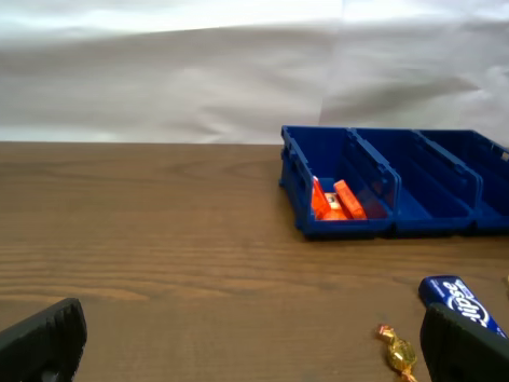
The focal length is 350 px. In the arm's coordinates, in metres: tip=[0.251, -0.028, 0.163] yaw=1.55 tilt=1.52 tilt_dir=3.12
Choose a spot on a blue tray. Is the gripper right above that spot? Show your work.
Blue tray: at (437, 181)
Where the gripper would land: below the picture
Error right in the picture ≈ 0.234 m
Error up in the picture ≈ 0.350 m
Picture right, in the arm's axes = (cos(yaw), sin(yaw)) = (cos(1.55), sin(1.55)) = (0.021, 1.000)
Picture up, in the arm's axes = (-sin(yaw), cos(yaw)) = (-1.000, 0.021)
Move = error right × picture right + error up × picture up = 0.234 × (0.021, 1.000) + 0.350 × (-1.000, 0.021) = (-0.345, 0.241) m
Goal = tip + move = (0.251, -0.028) + (-0.345, 0.241) = (-0.094, 0.213) m
Distance to move = √((-0.345)² + 0.241²) = 0.421 m
Lined up (within 0.02 m)? 0.421 ≥ 0.02, so no
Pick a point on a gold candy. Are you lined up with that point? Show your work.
Gold candy: at (400, 351)
Where the gripper would land: below the picture
Error right in the picture ≈ 0.127 m
Error up in the picture ≈ 0.120 m
Picture right, in the arm's axes = (cos(yaw), sin(yaw)) = (cos(1.55), sin(1.55)) = (0.021, 1.000)
Picture up, in the arm's axes = (-sin(yaw), cos(yaw)) = (-1.000, 0.021)
Move = error right × picture right + error up × picture up = 0.127 × (0.021, 1.000) + 0.120 × (-1.000, 0.021) = (-0.117, 0.130) m
Goal = tip + move = (0.251, -0.028) + (-0.117, 0.130) = (0.134, 0.102) m
Distance to move = √((-0.117)² + 0.130²) = 0.175 m
Lined up (within 0.02 m)? 0.175 ≥ 0.02, so no
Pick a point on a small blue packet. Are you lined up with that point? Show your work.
Small blue packet: at (443, 289)
Where the gripper would land: below the picture
Error right in the picture ≈ 0.179 m
Error up in the picture ≈ 0.178 m
Picture right, in the arm's axes = (cos(yaw), sin(yaw)) = (cos(1.55), sin(1.55)) = (0.021, 1.000)
Picture up, in the arm's axes = (-sin(yaw), cos(yaw)) = (-1.000, 0.021)
Move = error right × picture right + error up × picture up = 0.179 × (0.021, 1.000) + 0.178 × (-1.000, 0.021) = (-0.174, 0.183) m
Goal = tip + move = (0.251, -0.028) + (-0.174, 0.183) = (0.077, 0.155) m
Distance to move = √((-0.174)² + 0.183²) = 0.253 m
Lined up (within 0.02 m)? 0.253 ≥ 0.02, so no
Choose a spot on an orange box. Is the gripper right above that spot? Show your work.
Orange box: at (351, 203)
Where the gripper would land: below the picture
Error right in the picture ≈ 0.116 m
Error up in the picture ≈ 0.301 m
Picture right, in the arm's axes = (cos(yaw), sin(yaw)) = (cos(1.55), sin(1.55)) = (0.021, 1.000)
Picture up, in the arm's axes = (-sin(yaw), cos(yaw)) = (-1.000, 0.021)
Move = error right × picture right + error up × picture up = 0.116 × (0.021, 1.000) + 0.301 × (-1.000, 0.021) = (-0.299, 0.122) m
Goal = tip + move = (0.251, -0.028) + (-0.299, 0.122) = (-0.048, 0.094) m
Distance to move = √((-0.299)² + 0.122²) = 0.323 m
Lined up (within 0.02 m)? 0.323 ≥ 0.02, so no
